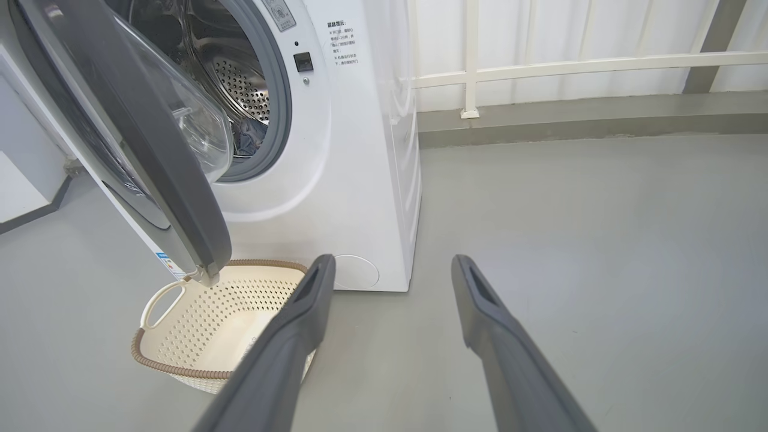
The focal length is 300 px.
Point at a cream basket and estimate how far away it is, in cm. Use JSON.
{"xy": [193, 345], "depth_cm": 54.1}
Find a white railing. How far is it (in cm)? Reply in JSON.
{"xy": [473, 75], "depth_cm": 98.2}
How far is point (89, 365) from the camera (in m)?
0.578
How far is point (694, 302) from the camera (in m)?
0.469
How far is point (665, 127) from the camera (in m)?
0.898
